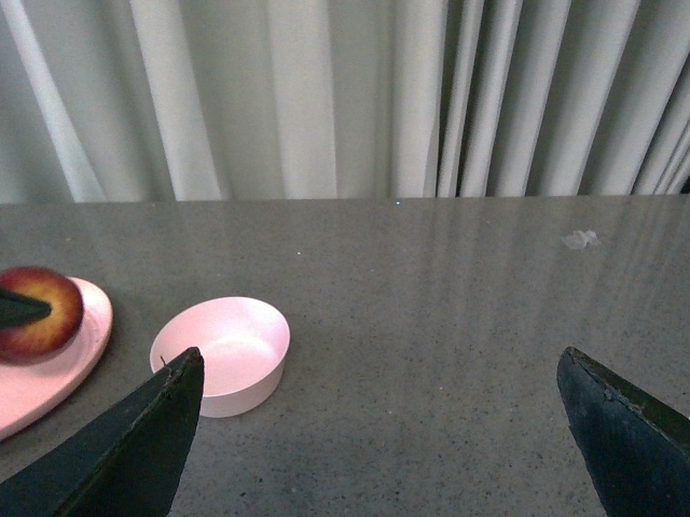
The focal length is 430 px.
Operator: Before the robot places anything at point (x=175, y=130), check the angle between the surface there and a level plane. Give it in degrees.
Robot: 81
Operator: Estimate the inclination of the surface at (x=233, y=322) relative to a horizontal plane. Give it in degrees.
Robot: 72
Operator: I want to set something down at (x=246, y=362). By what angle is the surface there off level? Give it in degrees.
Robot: 2
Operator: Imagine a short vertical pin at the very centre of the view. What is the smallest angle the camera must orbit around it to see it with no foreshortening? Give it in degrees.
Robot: 32
